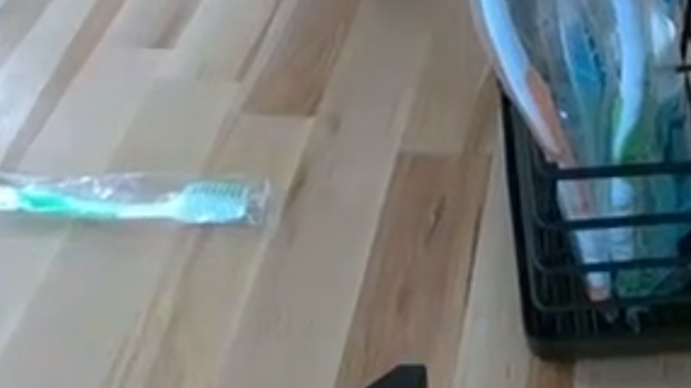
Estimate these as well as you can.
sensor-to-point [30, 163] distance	40.5 centimeters.
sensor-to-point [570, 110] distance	20.2 centimeters.
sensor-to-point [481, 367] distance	28.3 centimeters.
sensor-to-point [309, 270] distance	33.0 centimeters.
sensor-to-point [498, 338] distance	29.0 centimeters.
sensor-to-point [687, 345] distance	26.4 centimeters.
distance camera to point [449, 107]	38.1 centimeters.
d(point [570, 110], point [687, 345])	11.7 centimeters.
